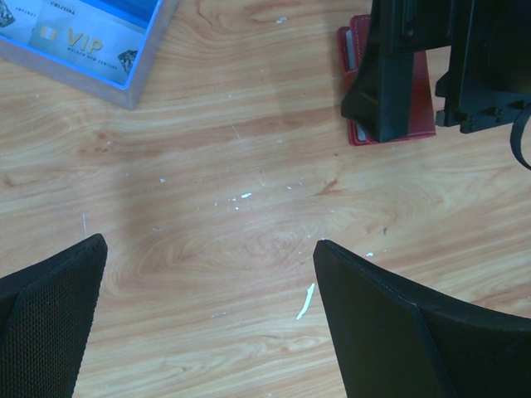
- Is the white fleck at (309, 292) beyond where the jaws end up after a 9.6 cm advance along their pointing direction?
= No.
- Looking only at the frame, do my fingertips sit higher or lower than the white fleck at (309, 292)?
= Higher.
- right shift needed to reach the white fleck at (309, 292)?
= Yes.
